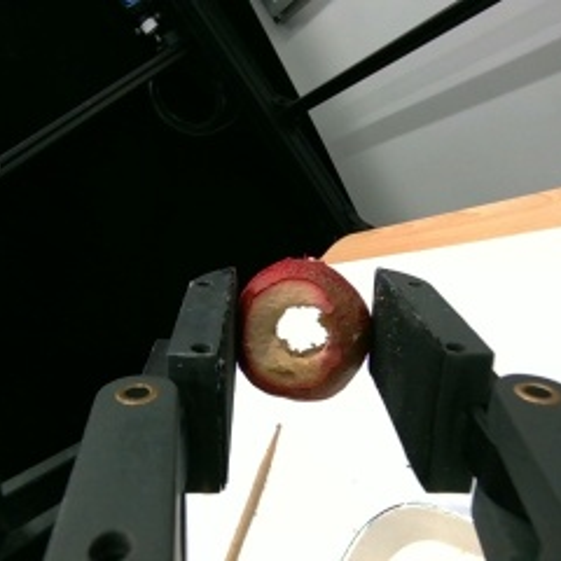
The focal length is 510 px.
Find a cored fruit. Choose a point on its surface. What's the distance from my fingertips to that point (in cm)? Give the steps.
Where the fingertips would meet: at (300, 319), depth ≈ 11.2 cm
Cored fruit: at (293, 372), depth ≈ 8.4 cm
Ahead = object depth − fingertip depth = 8.4 − 11.2 = -2.8 cm
Right of the fingertips ≈ -0.3 cm
Down from the fingertips ≈ 0.7 cm
Total distance = √(ahead² + right² + down²) = √((-2.8)² + (-0.3)² + 0.7²) = 2.9 cm
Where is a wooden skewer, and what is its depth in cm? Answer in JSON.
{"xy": [248, 508], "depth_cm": 33.1}
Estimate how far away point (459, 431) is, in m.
0.074
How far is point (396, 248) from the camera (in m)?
0.538
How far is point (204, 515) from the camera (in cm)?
35.3
